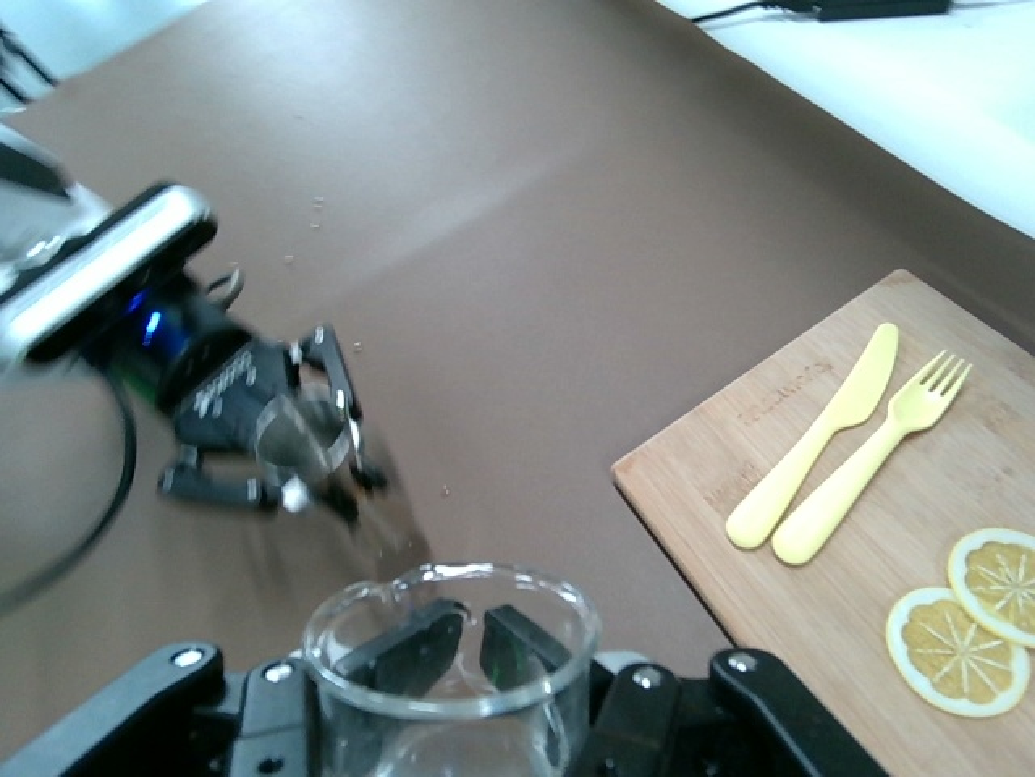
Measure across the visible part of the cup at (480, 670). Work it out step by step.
Physical size ~ 4.8 cm
Opposite edges: (309, 670), (587, 670)
Size in the image = 587 - 309 = 278 px
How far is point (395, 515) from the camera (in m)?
0.44
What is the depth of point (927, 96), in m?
0.50
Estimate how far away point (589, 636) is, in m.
0.18
